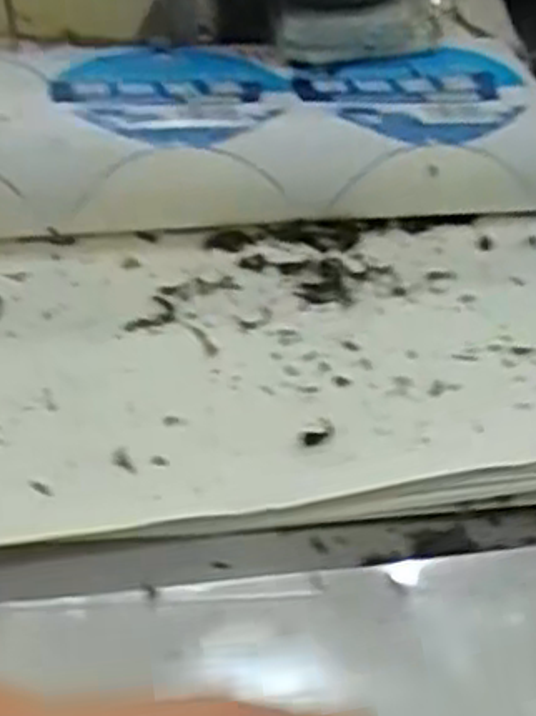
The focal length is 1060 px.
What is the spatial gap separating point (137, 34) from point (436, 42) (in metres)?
0.190

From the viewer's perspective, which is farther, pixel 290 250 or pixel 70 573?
pixel 290 250

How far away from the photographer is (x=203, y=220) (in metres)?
0.607

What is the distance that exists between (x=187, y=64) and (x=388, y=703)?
41.2cm

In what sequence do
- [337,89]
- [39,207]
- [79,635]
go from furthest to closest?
[337,89], [39,207], [79,635]

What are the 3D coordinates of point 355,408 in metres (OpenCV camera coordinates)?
(0.043, 0.026, 0.526)

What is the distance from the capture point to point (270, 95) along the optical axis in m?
0.630

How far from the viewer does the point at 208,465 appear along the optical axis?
499 mm

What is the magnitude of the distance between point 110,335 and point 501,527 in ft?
0.723

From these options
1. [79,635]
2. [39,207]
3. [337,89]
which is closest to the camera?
[79,635]

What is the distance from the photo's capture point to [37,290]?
576 mm

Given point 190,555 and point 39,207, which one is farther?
point 39,207

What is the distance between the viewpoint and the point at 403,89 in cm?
66.1

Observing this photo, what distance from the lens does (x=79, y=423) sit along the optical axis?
0.513 meters

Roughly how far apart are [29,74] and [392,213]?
22.6cm

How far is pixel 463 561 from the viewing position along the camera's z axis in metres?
0.461

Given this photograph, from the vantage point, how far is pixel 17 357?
545 millimetres

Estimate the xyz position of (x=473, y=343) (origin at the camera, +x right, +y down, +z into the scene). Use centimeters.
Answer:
(10.5, -0.6, 55.5)

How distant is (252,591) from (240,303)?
181mm

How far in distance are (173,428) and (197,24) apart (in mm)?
311

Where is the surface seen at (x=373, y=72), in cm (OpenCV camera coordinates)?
(6.4, -17.1, 67.9)

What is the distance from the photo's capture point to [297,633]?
0.441 metres

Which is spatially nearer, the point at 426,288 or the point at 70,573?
the point at 70,573
